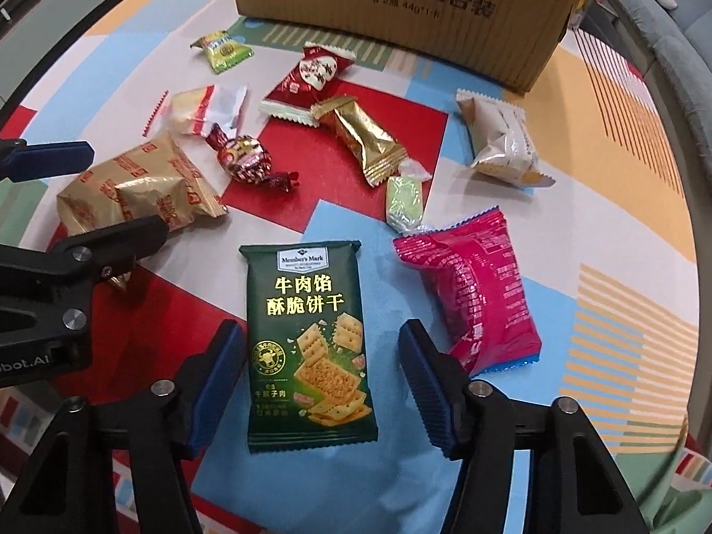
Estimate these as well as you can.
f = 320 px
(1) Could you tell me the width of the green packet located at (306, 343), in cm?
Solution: 4.5 cm
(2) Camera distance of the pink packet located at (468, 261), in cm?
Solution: 10.9 cm
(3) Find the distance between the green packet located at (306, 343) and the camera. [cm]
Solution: 11.8 cm
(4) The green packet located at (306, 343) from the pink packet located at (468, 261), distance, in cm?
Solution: 6.8 cm
